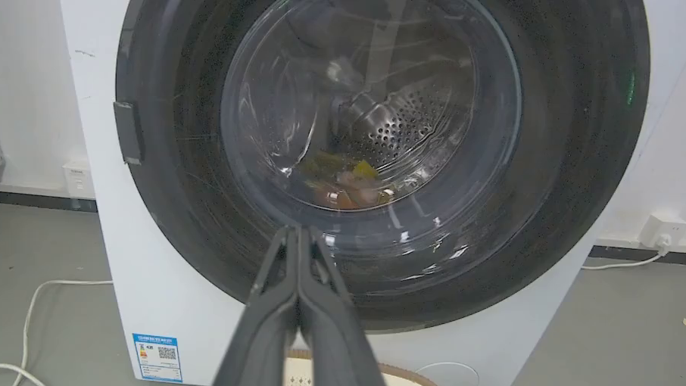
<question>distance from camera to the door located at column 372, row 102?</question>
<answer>About 42.0 centimetres.</answer>
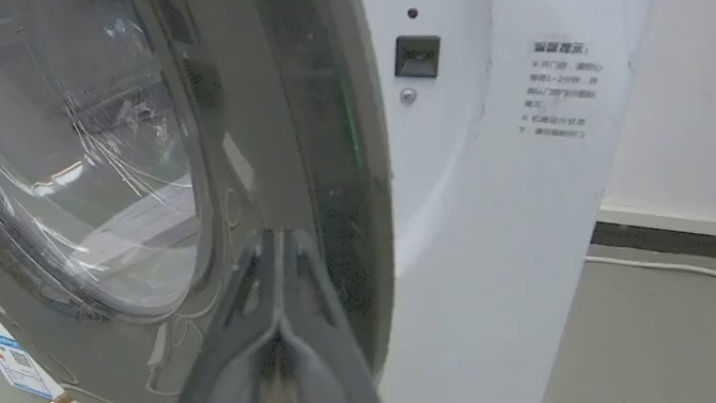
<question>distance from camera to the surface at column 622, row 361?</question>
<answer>About 72.7 centimetres.</answer>
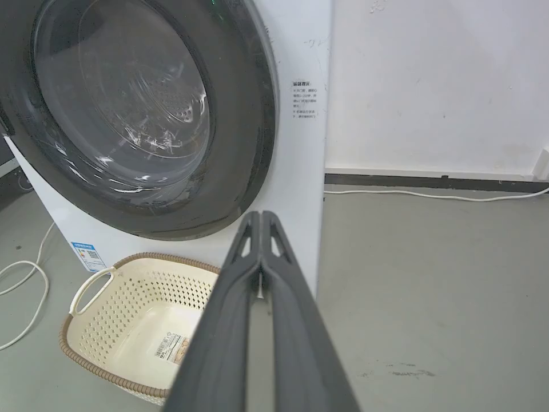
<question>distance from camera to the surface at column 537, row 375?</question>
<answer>About 51.9 centimetres.</answer>
